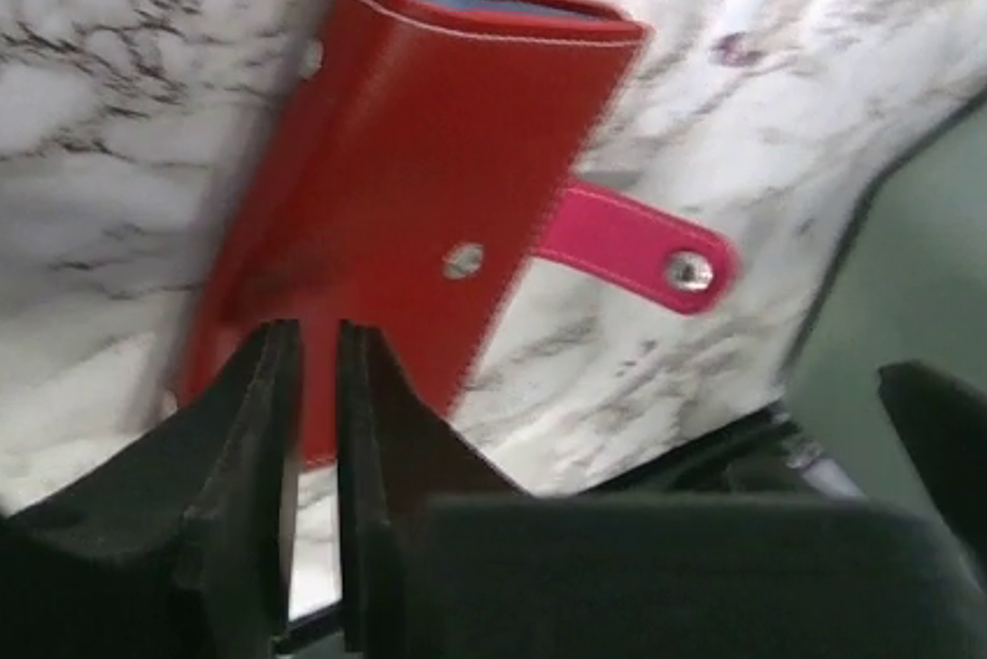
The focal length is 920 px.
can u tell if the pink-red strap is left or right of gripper right
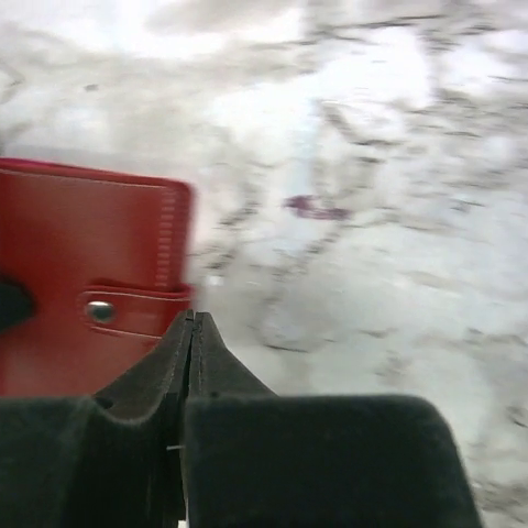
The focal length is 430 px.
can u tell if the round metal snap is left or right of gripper left
